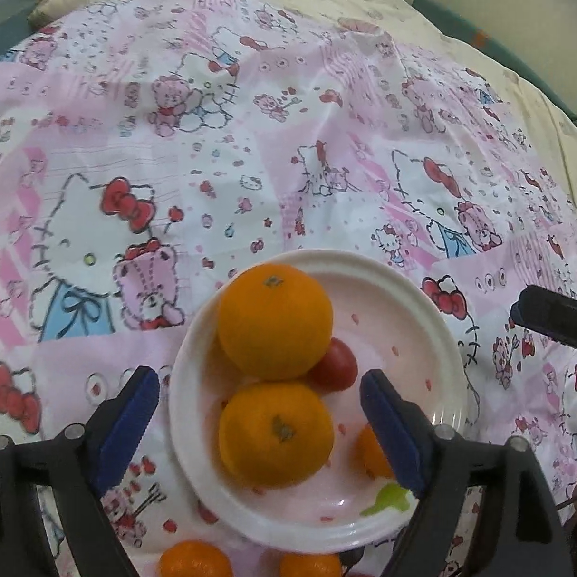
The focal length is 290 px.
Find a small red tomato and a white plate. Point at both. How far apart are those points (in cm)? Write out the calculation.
Small red tomato: at (333, 365), depth ≈ 16.7 cm
White plate: at (441, 349), depth ≈ 18.3 cm
Gap in the image plane ≈ 9.0 cm
Depth gap = 18.3 - 16.7 = 1.6 cm
Distance = √(gap in the image plane² + depth gap²) = √(9.0² + 1.6²) = 9.1 cm
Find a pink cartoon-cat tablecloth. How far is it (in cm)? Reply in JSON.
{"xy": [208, 155], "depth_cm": 22.4}
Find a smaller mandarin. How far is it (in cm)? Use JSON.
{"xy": [370, 452], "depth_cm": 14.3}
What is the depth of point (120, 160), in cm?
20.8
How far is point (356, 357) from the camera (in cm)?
19.5
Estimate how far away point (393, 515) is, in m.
0.13
